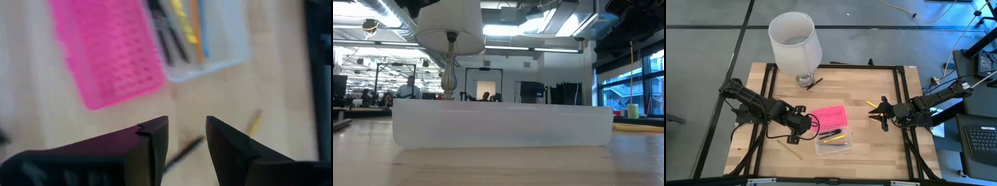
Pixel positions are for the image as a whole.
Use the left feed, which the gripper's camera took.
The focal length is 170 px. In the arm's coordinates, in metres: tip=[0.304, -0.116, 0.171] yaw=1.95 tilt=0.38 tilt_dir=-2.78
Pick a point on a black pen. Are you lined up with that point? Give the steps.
Black pen: pixel (182, 152)
Going straight down, the gripper lands at: (172, 109)
Gap right in the picture ≈ 0.016 m
Gap up in the picture ≈ -0.073 m
Picture right, in the arm's axes = (cos(yaw), sin(yaw)) = (cos(1.95), sin(1.95)) = (-0.370, 0.929)
Picture up, in the arm's axes = (-sin(yaw), cos(yaw)) = (-0.929, -0.370)
Move = gap right · picture right + gap up · picture up = 0.016 · (-0.370, 0.929) + (-0.073) · (-0.929, -0.370) = (0.062, 0.042) m
Target = tip + move = (0.304, -0.116) + (0.062, 0.042) = (0.366, -0.074) m
Distance to move = √(0.062² + 0.042²) = 0.075 m
Lined up (within 0.02 m)? 0.075 ≥ 0.02, so no
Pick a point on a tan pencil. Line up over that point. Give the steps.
Tan pencil: pixel (253, 122)
Going straight down, the gripper lands at: (172, 109)
Gap right in the picture ≈ 0.137 m
Gap up in the picture ≈ -0.023 m
Picture right, in the arm's axes = (cos(yaw), sin(yaw)) = (cos(1.95), sin(1.95)) = (-0.370, 0.929)
Picture up, in the arm's axes = (-sin(yaw), cos(yaw)) = (-0.929, -0.370)
Move = gap right · picture right + gap up · picture up = 0.137 · (-0.370, 0.929) + (-0.023) · (-0.929, -0.370) = (-0.029, 0.136) m
Target = tip + move = (0.304, -0.116) + (-0.029, 0.136) = (0.275, 0.020) m
Distance to move = √((-0.029)² + 0.136²) = 0.139 m
Already lined up (within 0.02 m)? 0.139 ≥ 0.02, so no
